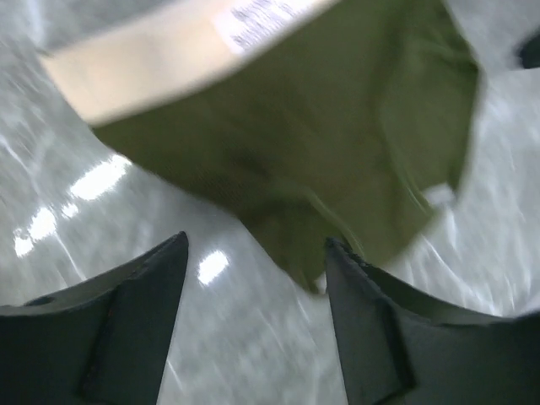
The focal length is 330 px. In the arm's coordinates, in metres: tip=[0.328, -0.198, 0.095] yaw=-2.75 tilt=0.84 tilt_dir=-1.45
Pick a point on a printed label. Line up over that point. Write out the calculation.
Printed label: pixel (251, 21)
Going straight down, the gripper lands at: (225, 220)
Error right in the image ≈ 0.016 m
Error up in the image ≈ 0.135 m
Image right, in the arm's axes = (cos(yaw), sin(yaw)) = (cos(-2.75), sin(-2.75)) = (-0.924, -0.382)
Image up, in the arm's axes = (-sin(yaw), cos(yaw)) = (0.382, -0.924)
Move = error right × image right + error up × image up = 0.016 × (-0.924, -0.382) + 0.135 × (0.382, -0.924) = (0.037, -0.131) m
Target = tip + move = (0.328, -0.198) + (0.037, -0.131) = (0.365, -0.329) m
Distance to move = √(0.037² + (-0.131)²) = 0.136 m
Already lined up (within 0.02 m)? 0.136 ≥ 0.02, so no
